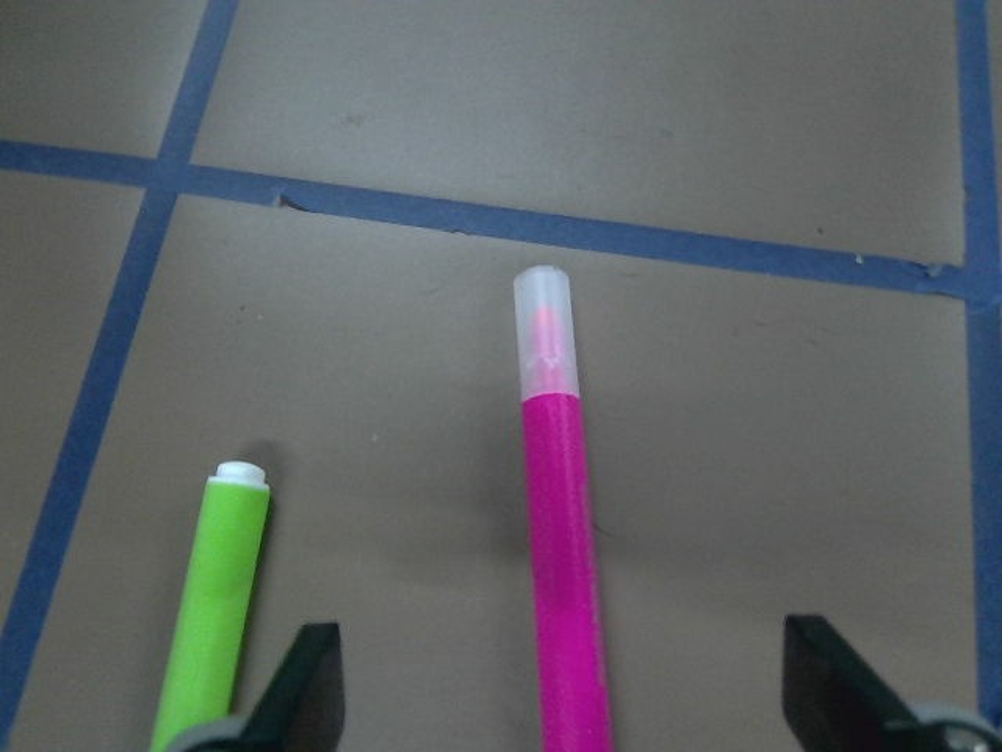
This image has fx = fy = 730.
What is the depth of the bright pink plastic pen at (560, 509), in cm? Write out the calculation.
Actual size ~ 1.5 cm
Endpoints: (529, 512), (590, 507)
Size in the image = sqrt((590 - 529)**2 + (512 - 507)**2) = 61 px
Distance from the camera = focal length * actual size / size in the image = 730 * 1.5 / 61 = 18.0 cm
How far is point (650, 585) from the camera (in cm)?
18.3
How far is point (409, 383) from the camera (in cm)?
19.9
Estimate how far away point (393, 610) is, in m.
0.182
